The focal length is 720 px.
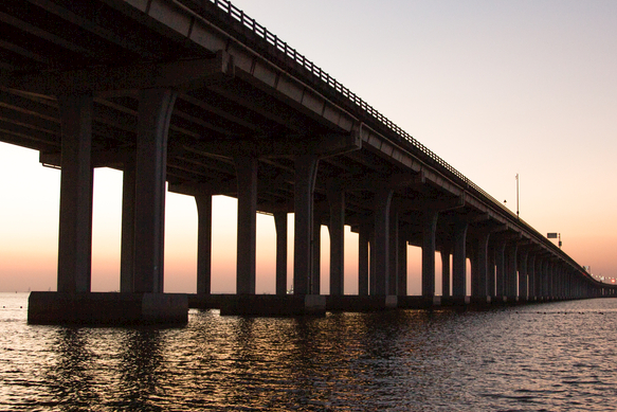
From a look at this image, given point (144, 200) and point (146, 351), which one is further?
point (144, 200)

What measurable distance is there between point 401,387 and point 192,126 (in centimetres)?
3937

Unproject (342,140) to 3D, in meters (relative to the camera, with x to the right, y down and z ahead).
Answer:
(2.62, -4.98, 54.90)

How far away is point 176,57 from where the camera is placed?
38320mm

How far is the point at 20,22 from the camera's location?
108 ft

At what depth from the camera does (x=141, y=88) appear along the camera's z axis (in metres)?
38.7

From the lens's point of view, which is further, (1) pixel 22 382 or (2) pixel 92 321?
(2) pixel 92 321

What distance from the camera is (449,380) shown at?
703 inches

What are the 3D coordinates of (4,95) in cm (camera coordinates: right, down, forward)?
(-1718, -621, 4200)

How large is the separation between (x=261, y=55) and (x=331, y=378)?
27447 mm

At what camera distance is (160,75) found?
3829 centimetres

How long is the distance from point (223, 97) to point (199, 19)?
10.8 meters

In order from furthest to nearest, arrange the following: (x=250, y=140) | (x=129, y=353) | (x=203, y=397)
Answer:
(x=250, y=140)
(x=129, y=353)
(x=203, y=397)

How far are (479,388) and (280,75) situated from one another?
1212 inches

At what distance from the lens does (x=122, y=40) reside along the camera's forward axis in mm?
35878

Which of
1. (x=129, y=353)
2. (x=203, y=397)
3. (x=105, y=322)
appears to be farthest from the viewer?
(x=105, y=322)

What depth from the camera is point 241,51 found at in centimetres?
4012

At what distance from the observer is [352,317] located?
2302 inches

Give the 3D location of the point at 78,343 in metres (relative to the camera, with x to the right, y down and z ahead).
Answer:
(-8.62, 5.20, 27.34)

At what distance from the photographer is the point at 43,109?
46.3 meters

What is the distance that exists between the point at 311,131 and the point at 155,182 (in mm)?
18903

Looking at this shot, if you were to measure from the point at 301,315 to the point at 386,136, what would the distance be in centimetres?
1814

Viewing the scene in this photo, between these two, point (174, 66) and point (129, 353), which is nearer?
point (129, 353)
